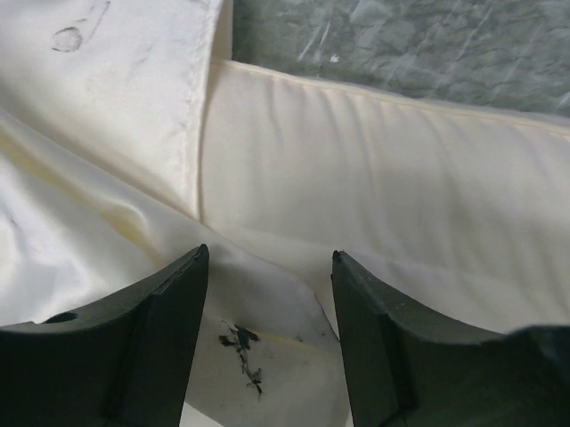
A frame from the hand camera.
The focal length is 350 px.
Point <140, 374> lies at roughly 0.08m from the camera.
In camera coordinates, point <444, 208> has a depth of 0.15m.
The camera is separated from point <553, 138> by 0.15m.
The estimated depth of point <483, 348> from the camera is 0.04m.
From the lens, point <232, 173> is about 0.14m away.
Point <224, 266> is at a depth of 0.14m.
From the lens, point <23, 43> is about 0.14m away.
